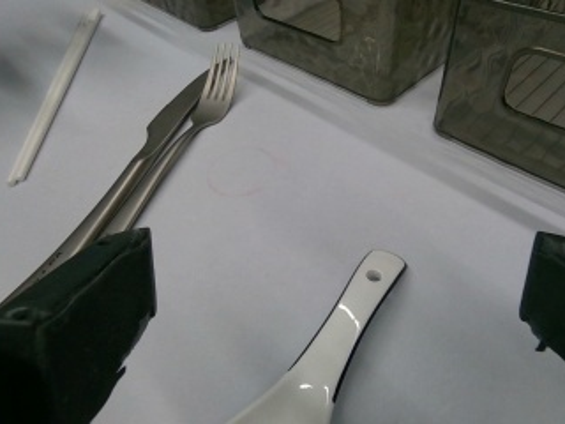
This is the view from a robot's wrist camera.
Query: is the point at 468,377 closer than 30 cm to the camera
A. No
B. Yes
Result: B. Yes
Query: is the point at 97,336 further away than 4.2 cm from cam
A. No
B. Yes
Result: B. Yes
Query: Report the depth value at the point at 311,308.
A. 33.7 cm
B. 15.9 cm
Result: B. 15.9 cm
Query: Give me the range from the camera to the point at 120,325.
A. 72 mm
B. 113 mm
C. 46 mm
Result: A. 72 mm
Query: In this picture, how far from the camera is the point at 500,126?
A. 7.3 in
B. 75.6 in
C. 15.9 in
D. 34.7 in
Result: A. 7.3 in
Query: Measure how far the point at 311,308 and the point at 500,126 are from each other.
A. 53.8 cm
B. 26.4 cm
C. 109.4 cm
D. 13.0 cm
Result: D. 13.0 cm
